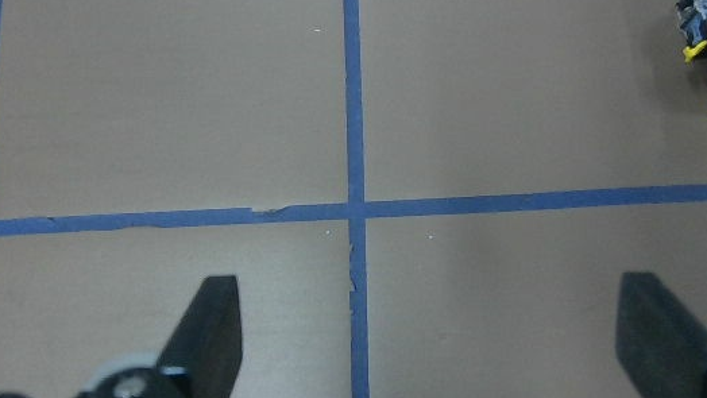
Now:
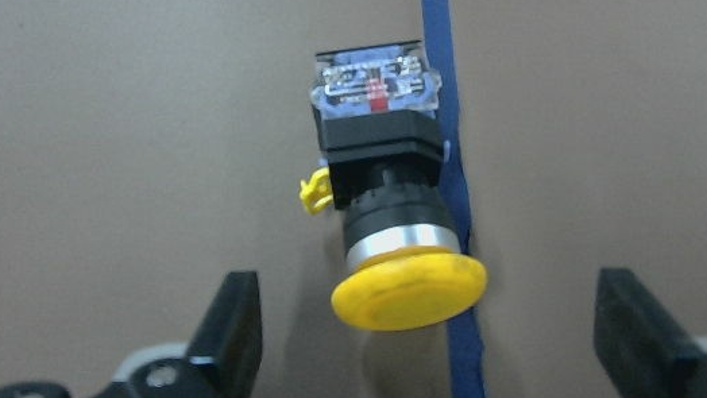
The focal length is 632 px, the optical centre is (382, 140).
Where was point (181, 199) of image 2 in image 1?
[609, 54]
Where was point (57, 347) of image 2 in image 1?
[570, 125]
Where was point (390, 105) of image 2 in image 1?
out of view
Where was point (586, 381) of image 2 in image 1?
out of view
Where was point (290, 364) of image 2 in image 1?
[679, 130]
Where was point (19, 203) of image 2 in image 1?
[528, 59]
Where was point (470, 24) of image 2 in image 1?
out of view
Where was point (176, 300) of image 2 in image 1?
[619, 103]
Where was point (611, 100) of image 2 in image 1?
out of view
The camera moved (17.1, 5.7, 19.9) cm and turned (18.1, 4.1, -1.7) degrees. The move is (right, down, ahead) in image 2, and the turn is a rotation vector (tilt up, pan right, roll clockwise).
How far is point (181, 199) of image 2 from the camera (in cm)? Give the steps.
Match in image 1: (609, 54)
Lens distortion: small
Without the rotation = (609, 54) rotated by (-18.1, -4.1, 1.7) degrees = (560, 261)
Parallax in x = 560 − 181 = 379 px
Pixels from centre = 560 − 382 = 178 px
Depth = (focal length × move right − pixels from centre × move ahead) ÷ parallax = (632 × 17.1 − 178 × 19.9) ÷ 379 = (10807.2 − 3542.2) ÷ 379 = 7265 ÷ 379 = 19.2 cm
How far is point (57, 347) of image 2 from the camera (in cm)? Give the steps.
Match in image 1: (570, 125)
Lens distortion: small
Without the rotation = (570, 125) rotated by (-18.1, -4.1, 1.7) degrees = (526, 334)
Parallax in x = 526 − 57 = 469 px
Pixels from centre = 526 − 382 = 144 px
Depth = (focal length × move right − pixels from centre × move ahead) ÷ parallax = (632 × 17.1 − 144 × 19.9) ÷ 469 = (10807.2 − 2865.6) ÷ 469 = 7941.6 ÷ 469 = 16.9 cm
